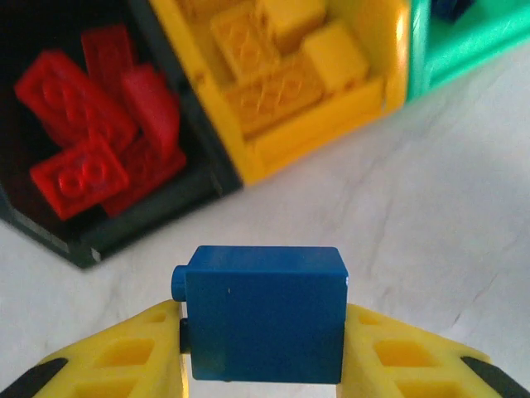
**Question:** For a narrow frame that holds only half the photo, right or left, which half should go in so the red lego at <85, 174> is included?
**Answer:** left

**Question:** If the photo were cut vertically halfway between the yellow lego at <249, 53> and the yellow brick at <341, 64>, would the yellow brick at <341, 64> be on the left or right piece?
**Answer:** right

**Question:** If someone blew on the red lego at <85, 174> from the side facing the middle of the photo, which way would it drift in the image, right or left?
**Answer:** left

**Question:** Scrolling through this picture from its lower end, which of the blue brick at <267, 306> or the yellow brick at <341, 64> do you come across first?
**Answer:** the blue brick

**Question:** Suppose someone insists the yellow brick at <341, 64> is not closer to the camera than the blue brick at <267, 306>. Are they wrong or right?
**Answer:** right

